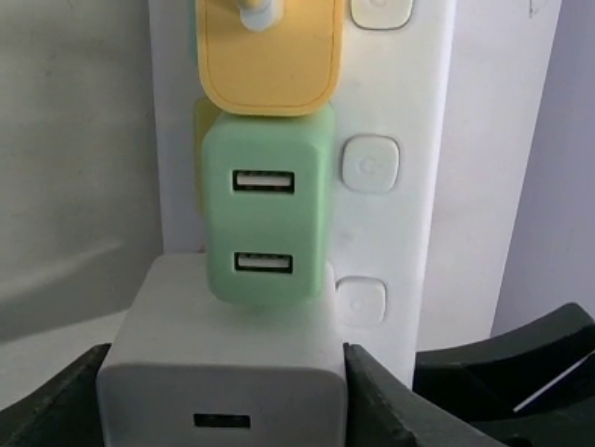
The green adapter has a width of 25 millimeters.
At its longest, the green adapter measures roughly 40 millimeters.
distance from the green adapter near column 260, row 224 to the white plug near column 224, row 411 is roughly 39 millimeters
